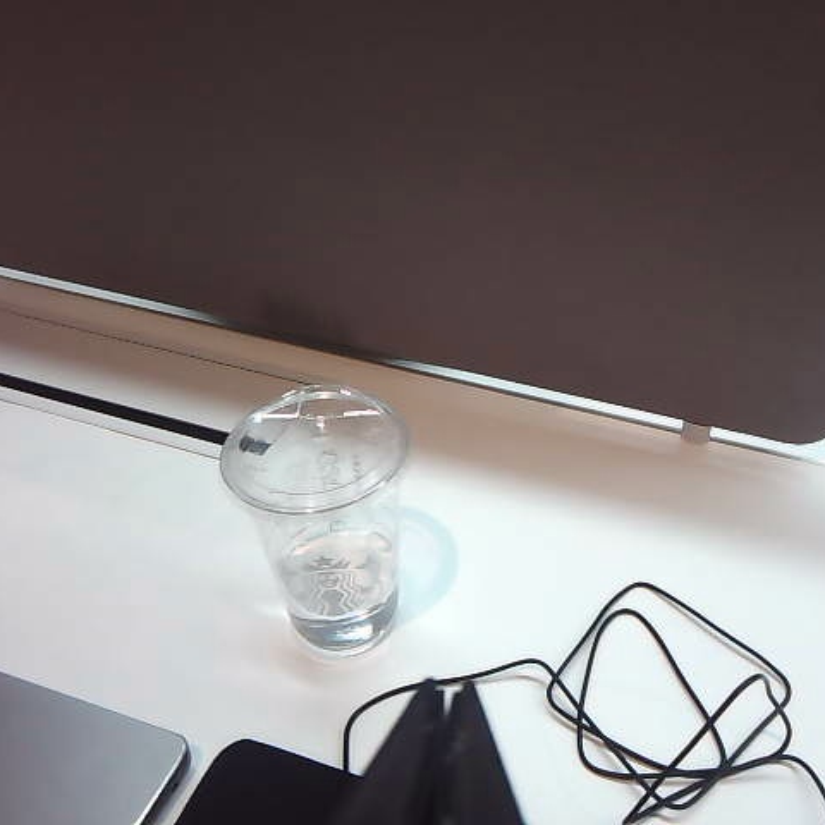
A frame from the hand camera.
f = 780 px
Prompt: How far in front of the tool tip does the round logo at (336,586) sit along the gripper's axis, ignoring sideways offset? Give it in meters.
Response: It's 0.251 meters.

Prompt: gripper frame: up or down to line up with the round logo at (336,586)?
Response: You'd move down.

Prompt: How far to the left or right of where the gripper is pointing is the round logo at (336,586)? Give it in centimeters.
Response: Something like 10.0 centimeters to the left.

